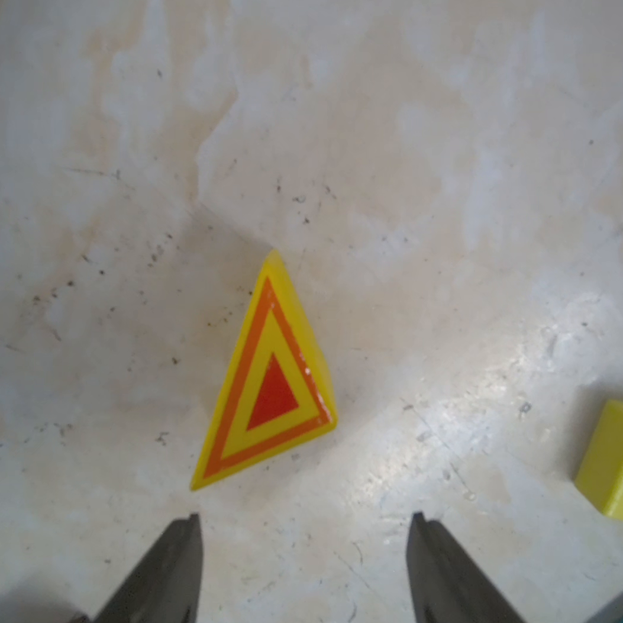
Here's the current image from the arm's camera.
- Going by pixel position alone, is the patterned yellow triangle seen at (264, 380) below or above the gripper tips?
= above
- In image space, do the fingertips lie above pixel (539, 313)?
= no
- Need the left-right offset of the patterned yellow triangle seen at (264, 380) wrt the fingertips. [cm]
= left 0.6
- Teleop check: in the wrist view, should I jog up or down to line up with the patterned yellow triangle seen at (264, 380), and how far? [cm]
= up 3.6
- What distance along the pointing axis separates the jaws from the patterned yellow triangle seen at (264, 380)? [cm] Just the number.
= 0.7
